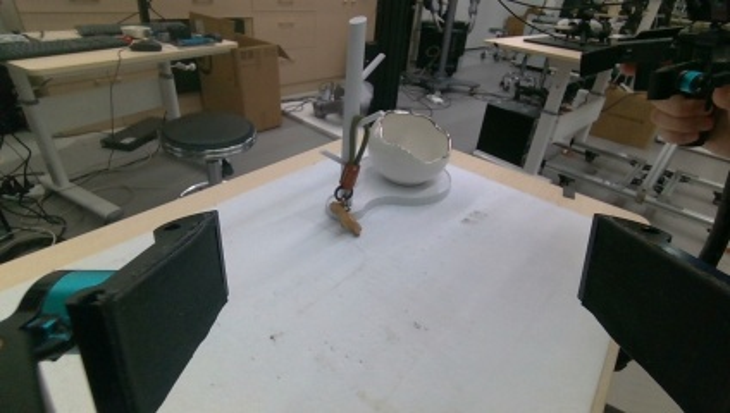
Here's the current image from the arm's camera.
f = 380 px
Q: What's the 3D distance the stand at (x=355, y=85) to point (x=315, y=155)? (Unit: m) Leave out the unit.
A: 0.28
Q: What's the 3D distance point (x=105, y=159) to point (x=28, y=210)? (Unit: m) Leave out the unit.
A: 0.52
Q: What's the 3D distance point (x=173, y=28) to point (x=338, y=66)? (Unit: m) Leave out the unit.
A: 1.97
Q: What's the 3D distance point (x=706, y=80) to point (x=520, y=138)? (Unit: m) Leave out the unit.
A: 2.01
